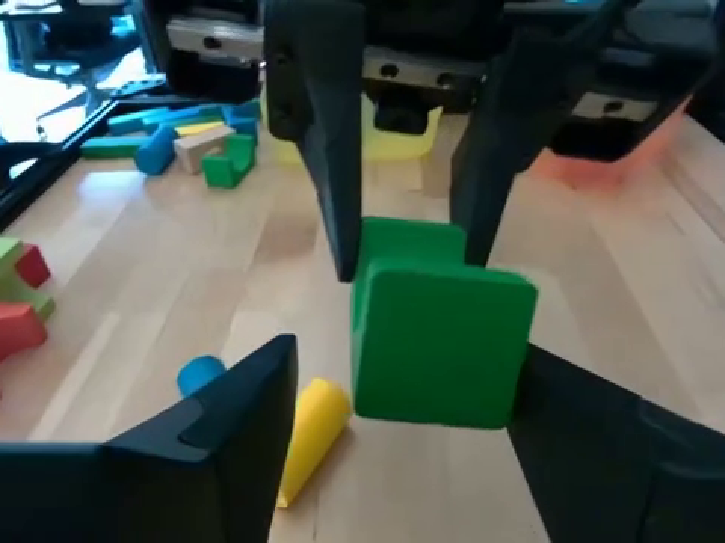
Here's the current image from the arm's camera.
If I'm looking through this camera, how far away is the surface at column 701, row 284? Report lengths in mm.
That's 361 millimetres.
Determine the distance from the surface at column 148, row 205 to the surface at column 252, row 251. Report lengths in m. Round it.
Looks like 0.13 metres.
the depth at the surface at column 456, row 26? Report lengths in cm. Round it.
The surface at column 456, row 26 sits about 16 centimetres away.
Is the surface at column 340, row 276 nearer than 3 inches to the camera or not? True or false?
false
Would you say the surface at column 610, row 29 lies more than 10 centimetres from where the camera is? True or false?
true
